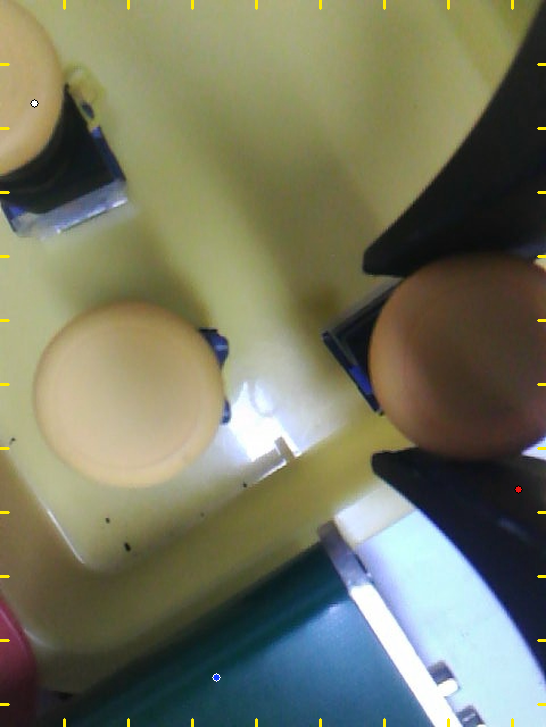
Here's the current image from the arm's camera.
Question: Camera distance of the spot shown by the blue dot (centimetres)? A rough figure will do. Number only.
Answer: 13

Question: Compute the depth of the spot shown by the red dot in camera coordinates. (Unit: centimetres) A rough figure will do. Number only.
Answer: 8

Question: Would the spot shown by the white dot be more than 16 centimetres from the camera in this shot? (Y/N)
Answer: N

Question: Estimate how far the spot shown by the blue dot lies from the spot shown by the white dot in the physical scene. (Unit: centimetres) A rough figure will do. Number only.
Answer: 13

